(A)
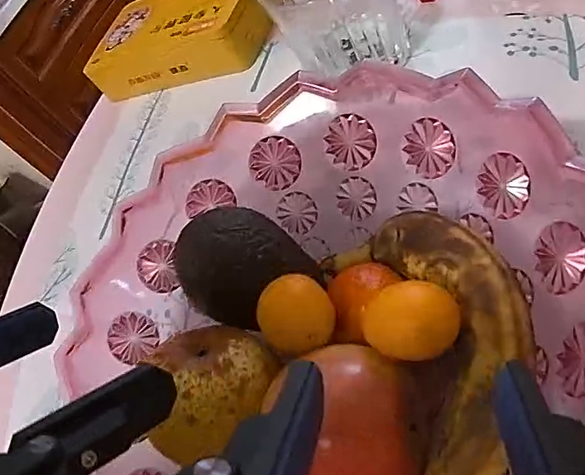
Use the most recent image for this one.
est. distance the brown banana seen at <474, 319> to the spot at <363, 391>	5.0 centimetres.
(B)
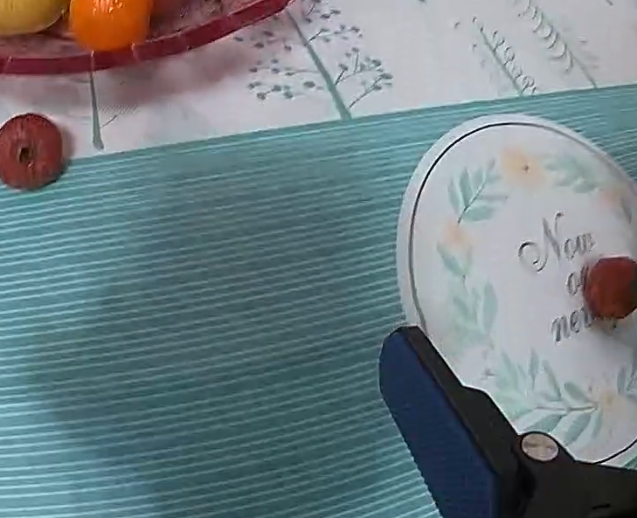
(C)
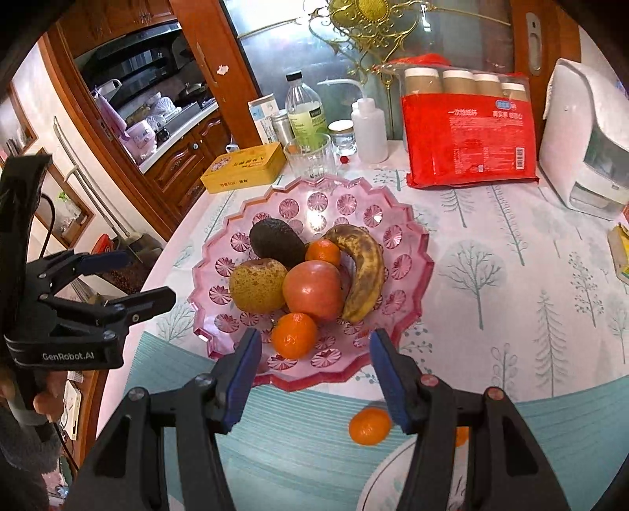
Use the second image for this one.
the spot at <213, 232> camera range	23.4 centimetres.
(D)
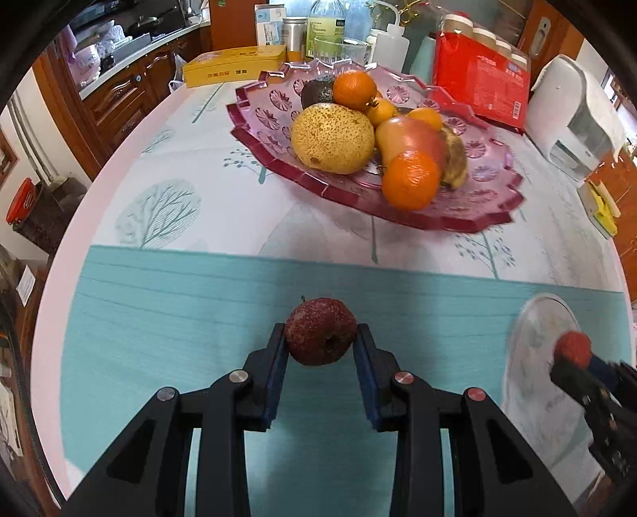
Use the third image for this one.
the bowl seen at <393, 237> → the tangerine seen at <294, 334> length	15.7 centimetres.
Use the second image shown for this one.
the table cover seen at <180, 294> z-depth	21.9 centimetres.
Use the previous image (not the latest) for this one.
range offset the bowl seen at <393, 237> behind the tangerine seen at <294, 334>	6.0 centimetres.
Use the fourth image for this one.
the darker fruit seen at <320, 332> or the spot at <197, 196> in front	The darker fruit seen at <320, 332>.
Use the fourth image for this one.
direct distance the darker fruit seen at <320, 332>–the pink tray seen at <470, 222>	10.3 centimetres.
